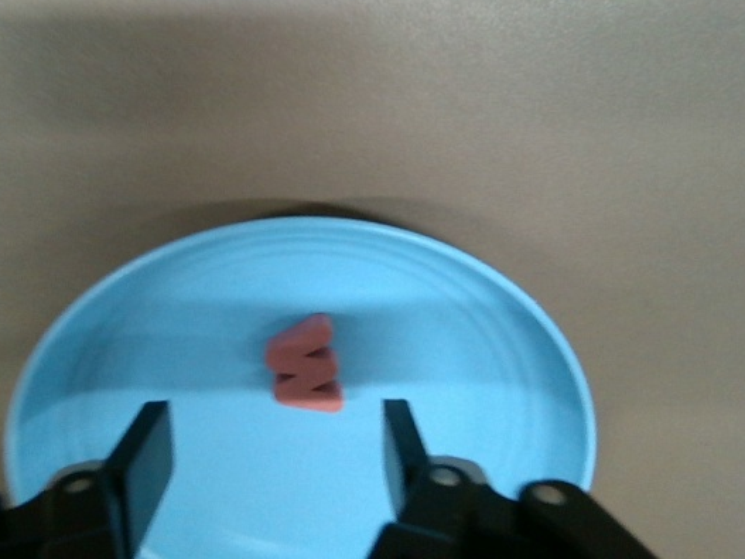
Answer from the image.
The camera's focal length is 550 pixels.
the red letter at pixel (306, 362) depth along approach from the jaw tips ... 0.02 metres
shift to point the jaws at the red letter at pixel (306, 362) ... 0.01 metres right and 0.01 metres up
